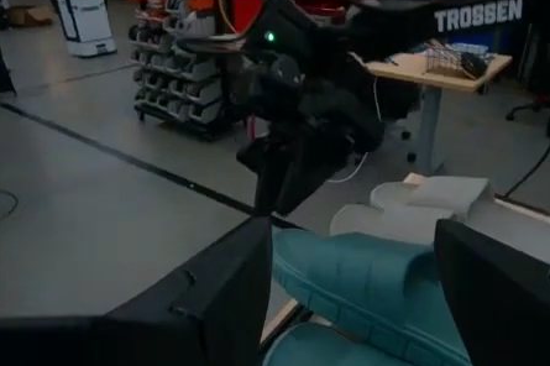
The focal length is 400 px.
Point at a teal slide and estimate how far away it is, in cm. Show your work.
Position in the image: (360, 277)
Endpoints: (363, 340), (409, 243)
Size in pixels = sqrt((409 - 363)^2 + (340 - 243)^2) = 107 px
True size ≈ 7.8 cm
Depth = focal length * true size / size in pixels = 400 * 7.8 / 107 = 29.2 cm
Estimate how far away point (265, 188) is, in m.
0.412
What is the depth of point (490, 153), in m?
2.897
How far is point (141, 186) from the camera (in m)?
2.468
